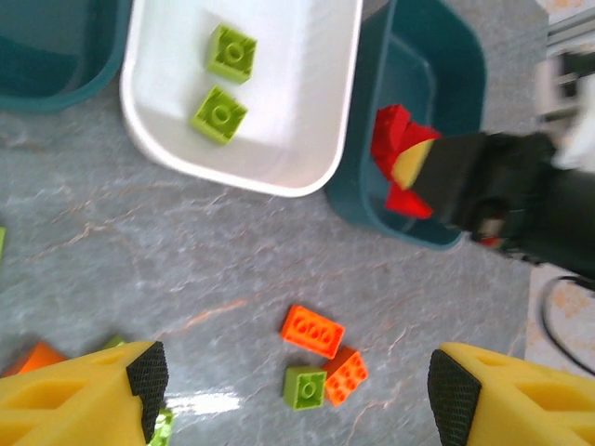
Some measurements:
### Counting the orange brick seen at x=309, y=330 and the lime-green plastic lego brick seen at x=219, y=116, how many lie further right in the image than the lime-green plastic lego brick seen at x=219, y=116: one or none?
one

### In 'from the camera, the orange brick seen at x=309, y=330 is on the ___ of the lime-green plastic lego brick seen at x=219, y=116', which option is correct, right or left?
right

### Suppose the gripper picks items starting from the bottom of the frame and working up. Which of the lime-green plastic lego brick seen at x=219, y=116 or the orange brick seen at x=309, y=330 does it pick second?
the lime-green plastic lego brick

